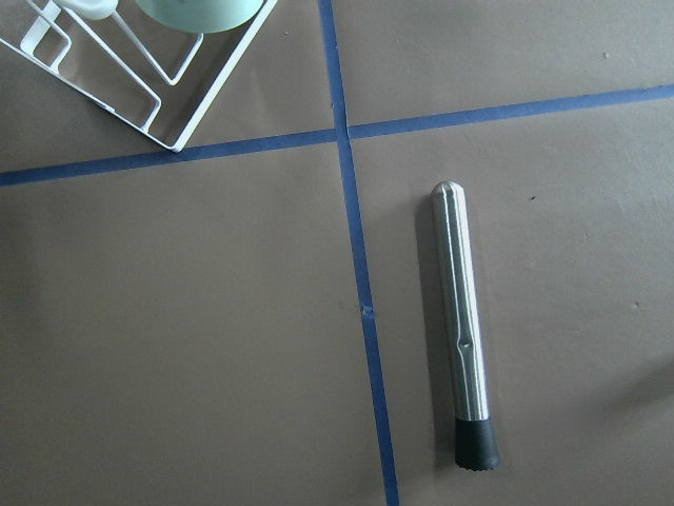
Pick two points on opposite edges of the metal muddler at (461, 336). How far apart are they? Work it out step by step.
Actual size ≈ 20.8 cm
Opposite edges: (441, 183), (479, 470)
Apparent size = √((479 − 441)² + (470 − 183)²) = 290 px
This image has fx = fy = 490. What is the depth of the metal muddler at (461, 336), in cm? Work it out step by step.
Distance from the camera = focal length × actual size / apparent size = 490 × 20.8 / 290 = 35.1 cm
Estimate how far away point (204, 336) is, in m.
0.364
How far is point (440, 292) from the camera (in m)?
0.369
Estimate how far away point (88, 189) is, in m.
0.359
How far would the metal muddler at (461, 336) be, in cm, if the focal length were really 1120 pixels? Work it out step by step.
Distance from the camera = focal length × actual size / apparent size = 1120 × 20.8 / 290 = 80.3 cm
